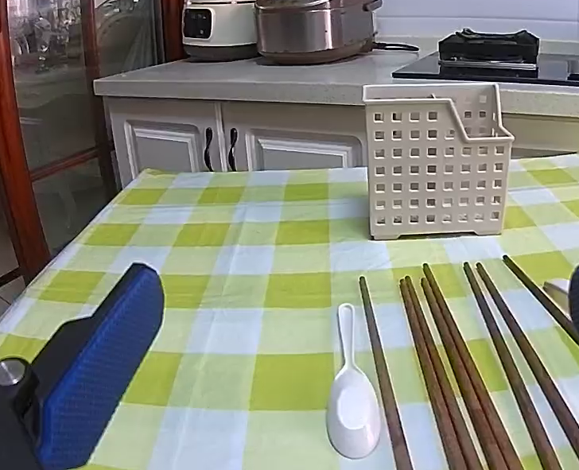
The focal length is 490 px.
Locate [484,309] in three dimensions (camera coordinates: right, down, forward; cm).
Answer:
(15.4, 6.5, 37.4)

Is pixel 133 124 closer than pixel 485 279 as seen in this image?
No

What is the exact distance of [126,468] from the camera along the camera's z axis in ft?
0.87

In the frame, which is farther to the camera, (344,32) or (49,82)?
(49,82)

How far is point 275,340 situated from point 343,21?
0.91 metres

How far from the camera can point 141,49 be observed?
59.84 inches

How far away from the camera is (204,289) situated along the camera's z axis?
1.462 feet

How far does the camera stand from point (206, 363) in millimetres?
355

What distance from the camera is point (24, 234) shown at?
1178mm

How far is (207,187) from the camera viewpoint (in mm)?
677

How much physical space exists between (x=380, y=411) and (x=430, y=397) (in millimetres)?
34

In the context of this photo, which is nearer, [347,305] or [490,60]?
[347,305]

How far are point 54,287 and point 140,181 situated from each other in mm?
296

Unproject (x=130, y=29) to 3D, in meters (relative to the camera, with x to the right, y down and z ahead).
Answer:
(-0.541, -0.637, 1.440)

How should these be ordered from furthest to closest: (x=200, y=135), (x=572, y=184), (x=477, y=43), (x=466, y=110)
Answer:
(x=200, y=135) → (x=477, y=43) → (x=572, y=184) → (x=466, y=110)

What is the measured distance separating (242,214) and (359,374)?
0.32m

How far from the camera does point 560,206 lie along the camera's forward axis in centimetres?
52.3

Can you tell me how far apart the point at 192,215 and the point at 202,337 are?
0.24 metres

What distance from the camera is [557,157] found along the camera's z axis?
2.195 ft

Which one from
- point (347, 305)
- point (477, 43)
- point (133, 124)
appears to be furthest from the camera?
point (133, 124)

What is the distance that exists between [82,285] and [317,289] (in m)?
0.23

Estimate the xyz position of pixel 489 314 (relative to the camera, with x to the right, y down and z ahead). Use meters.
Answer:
(0.156, 0.069, 0.367)

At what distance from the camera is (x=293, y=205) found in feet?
1.98
